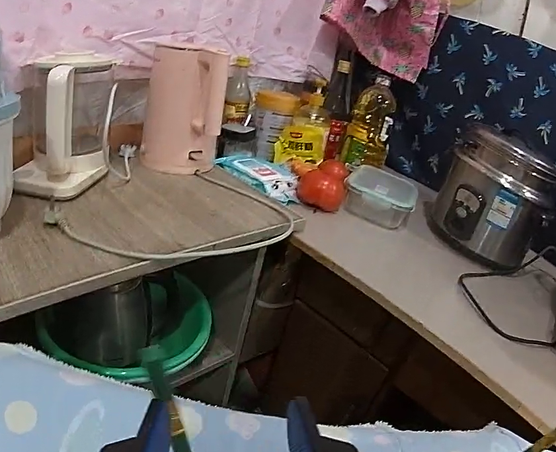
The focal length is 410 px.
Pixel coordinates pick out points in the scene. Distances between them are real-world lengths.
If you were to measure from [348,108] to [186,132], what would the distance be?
46.7 cm

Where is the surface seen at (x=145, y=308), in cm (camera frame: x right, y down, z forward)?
(-24.3, 14.7, 70.8)

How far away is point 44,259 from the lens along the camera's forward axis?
443mm

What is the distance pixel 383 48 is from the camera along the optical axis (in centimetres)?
106.5

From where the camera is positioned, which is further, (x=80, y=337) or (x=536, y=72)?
(x=536, y=72)

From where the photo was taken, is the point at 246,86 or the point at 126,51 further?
the point at 246,86

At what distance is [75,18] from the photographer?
1.986 ft

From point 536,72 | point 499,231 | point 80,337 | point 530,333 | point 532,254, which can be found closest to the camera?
point 530,333

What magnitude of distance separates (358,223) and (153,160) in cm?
41.9

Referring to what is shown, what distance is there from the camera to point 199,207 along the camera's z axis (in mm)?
652

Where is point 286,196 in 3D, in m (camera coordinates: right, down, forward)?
(0.017, -0.058, 0.802)

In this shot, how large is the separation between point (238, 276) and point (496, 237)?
1.769 ft

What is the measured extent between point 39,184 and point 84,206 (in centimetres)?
8.8

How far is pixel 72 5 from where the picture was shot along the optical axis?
0.589 m

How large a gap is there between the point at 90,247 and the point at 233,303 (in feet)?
1.273

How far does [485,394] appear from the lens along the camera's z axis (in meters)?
0.537

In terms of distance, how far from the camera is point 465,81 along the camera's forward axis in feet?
3.263

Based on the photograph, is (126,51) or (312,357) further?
(312,357)

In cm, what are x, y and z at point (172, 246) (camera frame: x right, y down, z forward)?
(-14.0, 2.6, 53.2)

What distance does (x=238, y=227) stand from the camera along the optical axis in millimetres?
619

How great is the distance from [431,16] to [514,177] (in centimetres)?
52.3

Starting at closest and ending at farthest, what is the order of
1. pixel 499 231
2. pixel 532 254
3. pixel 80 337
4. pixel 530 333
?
1. pixel 530 333
2. pixel 80 337
3. pixel 499 231
4. pixel 532 254

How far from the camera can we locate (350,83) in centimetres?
100.8
